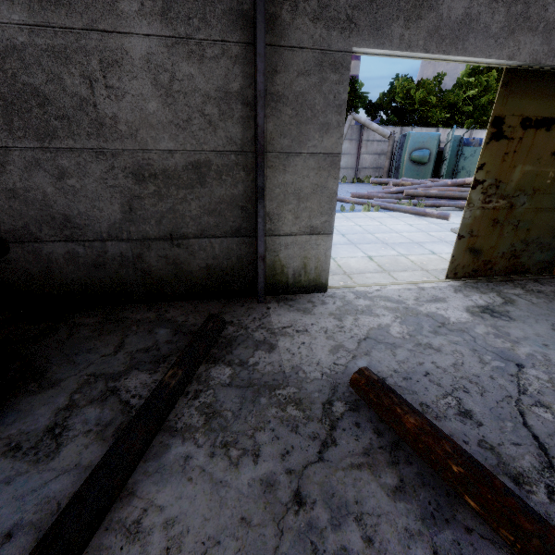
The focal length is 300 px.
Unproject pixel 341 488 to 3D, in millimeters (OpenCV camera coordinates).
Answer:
(556, 1819, 2564)

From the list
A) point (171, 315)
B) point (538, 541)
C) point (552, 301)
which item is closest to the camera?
point (538, 541)

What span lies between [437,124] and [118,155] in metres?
25.9

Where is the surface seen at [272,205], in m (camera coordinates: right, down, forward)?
(-0.08, -1.19, 4.87)

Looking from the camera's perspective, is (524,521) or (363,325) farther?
(363,325)

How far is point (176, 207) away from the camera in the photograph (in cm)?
465

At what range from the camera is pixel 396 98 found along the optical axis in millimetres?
22613

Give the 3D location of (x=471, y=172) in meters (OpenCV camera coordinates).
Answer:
(12.33, -6.68, 18.53)

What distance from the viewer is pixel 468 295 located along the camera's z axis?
228 inches

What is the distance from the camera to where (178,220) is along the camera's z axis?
4.74 meters

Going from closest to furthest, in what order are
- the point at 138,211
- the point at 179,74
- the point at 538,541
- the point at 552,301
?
1. the point at 538,541
2. the point at 179,74
3. the point at 138,211
4. the point at 552,301

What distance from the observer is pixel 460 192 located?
1394 cm

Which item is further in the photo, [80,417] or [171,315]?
[171,315]

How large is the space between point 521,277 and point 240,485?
7.31m

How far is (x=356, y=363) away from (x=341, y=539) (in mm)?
1994

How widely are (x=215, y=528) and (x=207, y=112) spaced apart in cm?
467

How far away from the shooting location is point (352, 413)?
3.27 metres

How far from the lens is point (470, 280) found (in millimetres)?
6402

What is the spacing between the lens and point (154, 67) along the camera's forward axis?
385 cm

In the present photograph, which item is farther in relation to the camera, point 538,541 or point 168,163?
point 168,163

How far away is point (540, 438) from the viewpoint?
301 cm

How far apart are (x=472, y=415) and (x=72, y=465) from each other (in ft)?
13.2

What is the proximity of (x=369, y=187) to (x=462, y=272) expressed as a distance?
1428 cm
